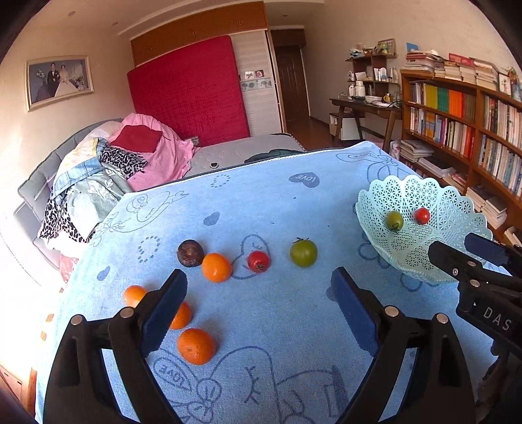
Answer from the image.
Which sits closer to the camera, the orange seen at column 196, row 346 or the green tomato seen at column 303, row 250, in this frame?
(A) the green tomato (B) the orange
(B) the orange
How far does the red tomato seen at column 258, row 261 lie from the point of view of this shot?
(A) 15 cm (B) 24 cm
(B) 24 cm
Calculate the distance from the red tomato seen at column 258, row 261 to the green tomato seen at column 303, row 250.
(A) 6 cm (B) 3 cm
(A) 6 cm
